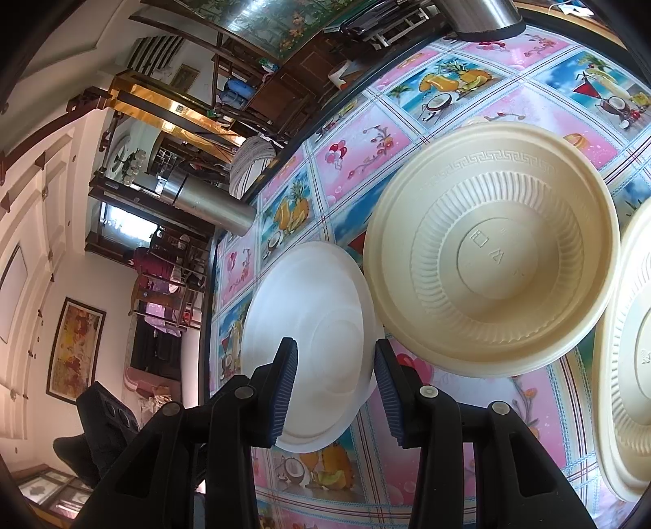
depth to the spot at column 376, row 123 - 269mm
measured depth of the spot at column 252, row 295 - 352mm
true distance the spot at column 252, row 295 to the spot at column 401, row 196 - 270mm
